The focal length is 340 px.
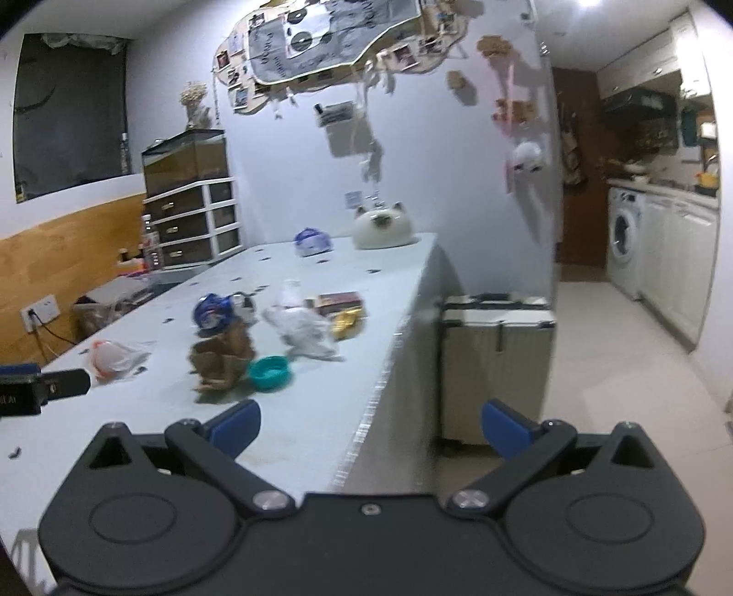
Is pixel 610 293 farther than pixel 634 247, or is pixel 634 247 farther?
pixel 610 293

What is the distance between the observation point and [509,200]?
96.8 cm

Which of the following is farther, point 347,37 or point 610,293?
point 610,293

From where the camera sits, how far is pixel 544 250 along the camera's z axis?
997 millimetres

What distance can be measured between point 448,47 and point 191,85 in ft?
3.035

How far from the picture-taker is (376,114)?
3.136 feet

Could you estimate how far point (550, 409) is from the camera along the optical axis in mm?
1275

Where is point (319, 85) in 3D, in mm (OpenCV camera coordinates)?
(-184, -782, 946)

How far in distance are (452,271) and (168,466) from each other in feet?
3.601

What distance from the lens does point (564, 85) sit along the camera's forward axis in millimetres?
2183

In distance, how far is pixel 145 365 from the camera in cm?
44.3

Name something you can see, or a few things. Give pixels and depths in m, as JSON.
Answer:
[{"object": "glossy teal plastic lid", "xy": [270, 372], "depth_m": 0.387}]

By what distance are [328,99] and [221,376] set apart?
100.2cm

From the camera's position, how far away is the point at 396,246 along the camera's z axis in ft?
3.049

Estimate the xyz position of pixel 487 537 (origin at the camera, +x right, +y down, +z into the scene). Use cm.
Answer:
(1.9, 3.6, 4.6)

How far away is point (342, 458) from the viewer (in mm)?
260

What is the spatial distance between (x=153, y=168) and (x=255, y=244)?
0.531 meters
